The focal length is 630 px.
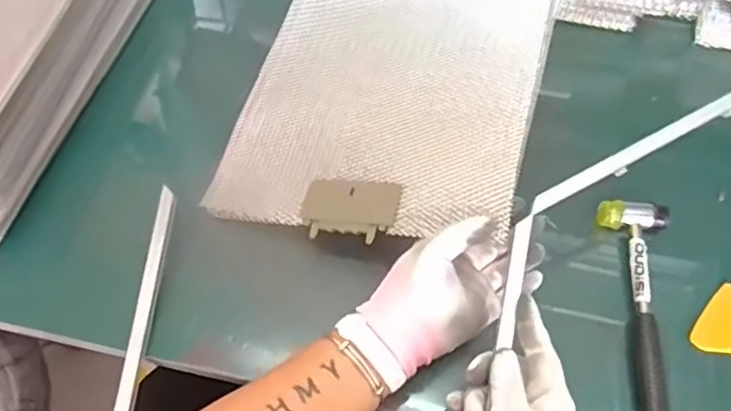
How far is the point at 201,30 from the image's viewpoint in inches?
50.61

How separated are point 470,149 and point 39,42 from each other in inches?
15.17

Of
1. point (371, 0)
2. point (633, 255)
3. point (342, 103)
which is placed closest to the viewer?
point (633, 255)

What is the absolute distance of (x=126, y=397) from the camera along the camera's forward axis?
49.4cm

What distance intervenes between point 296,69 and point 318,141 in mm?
96

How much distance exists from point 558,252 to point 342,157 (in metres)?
0.590

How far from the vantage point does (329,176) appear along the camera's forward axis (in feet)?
1.867

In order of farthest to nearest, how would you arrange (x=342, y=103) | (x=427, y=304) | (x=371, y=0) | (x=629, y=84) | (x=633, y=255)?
(x=629, y=84)
(x=371, y=0)
(x=342, y=103)
(x=633, y=255)
(x=427, y=304)

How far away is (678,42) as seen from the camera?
0.728 metres

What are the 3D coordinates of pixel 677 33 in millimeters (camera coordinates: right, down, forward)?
(352, -191, 724)

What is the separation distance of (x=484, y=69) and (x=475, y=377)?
0.947 ft

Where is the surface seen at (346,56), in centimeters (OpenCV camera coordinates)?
(-1.8, -14.5, 64.6)

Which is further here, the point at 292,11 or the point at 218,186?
the point at 292,11

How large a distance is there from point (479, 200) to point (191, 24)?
91.3 cm

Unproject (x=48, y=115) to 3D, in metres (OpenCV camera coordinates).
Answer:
(-0.286, -0.079, 0.596)

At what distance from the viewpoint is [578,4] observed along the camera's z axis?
0.697 metres

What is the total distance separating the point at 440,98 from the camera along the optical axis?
0.592 m

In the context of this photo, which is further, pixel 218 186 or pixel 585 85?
pixel 585 85

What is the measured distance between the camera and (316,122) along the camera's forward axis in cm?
61.0

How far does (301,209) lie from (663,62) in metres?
0.476

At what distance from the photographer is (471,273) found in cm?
50.7

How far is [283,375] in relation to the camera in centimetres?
43.7

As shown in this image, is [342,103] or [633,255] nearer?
[633,255]
